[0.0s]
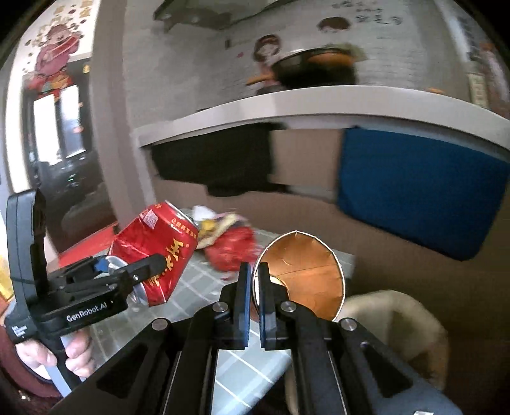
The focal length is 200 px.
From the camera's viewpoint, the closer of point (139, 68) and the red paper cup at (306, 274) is the red paper cup at (306, 274).
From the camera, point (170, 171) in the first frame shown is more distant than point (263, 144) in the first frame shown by 317 millimeters.
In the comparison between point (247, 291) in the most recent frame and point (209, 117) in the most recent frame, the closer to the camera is point (247, 291) in the most recent frame.
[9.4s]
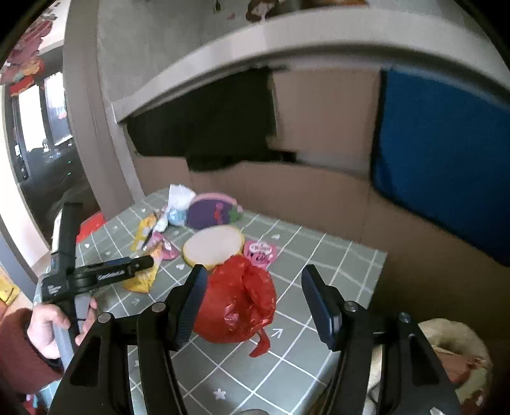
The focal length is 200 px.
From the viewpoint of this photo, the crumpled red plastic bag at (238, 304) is 183 millimeters away.
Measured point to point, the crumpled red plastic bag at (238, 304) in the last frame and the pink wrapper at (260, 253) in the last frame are 113 millimeters apart.
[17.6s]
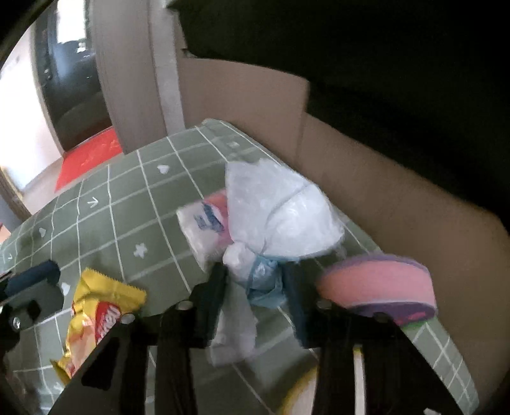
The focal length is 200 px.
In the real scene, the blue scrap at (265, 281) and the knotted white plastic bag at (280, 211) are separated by 42 millimeters, point to point.
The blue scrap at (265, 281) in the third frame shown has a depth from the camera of 107 millimeters.
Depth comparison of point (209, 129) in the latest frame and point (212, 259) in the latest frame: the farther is point (209, 129) in the latest frame.
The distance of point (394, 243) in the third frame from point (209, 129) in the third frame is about 291 millimeters.
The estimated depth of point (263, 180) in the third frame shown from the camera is 122 millimeters.
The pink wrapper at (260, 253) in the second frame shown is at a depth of 287 millimeters.
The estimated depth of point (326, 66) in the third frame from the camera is 121 millimeters.
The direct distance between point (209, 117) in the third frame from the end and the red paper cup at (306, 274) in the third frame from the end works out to 485 millimeters.
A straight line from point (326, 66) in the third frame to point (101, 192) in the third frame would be 272 millimeters long.
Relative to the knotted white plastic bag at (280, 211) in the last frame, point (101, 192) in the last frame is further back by 68 millimeters.
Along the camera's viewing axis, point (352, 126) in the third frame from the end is 305 millimeters out.
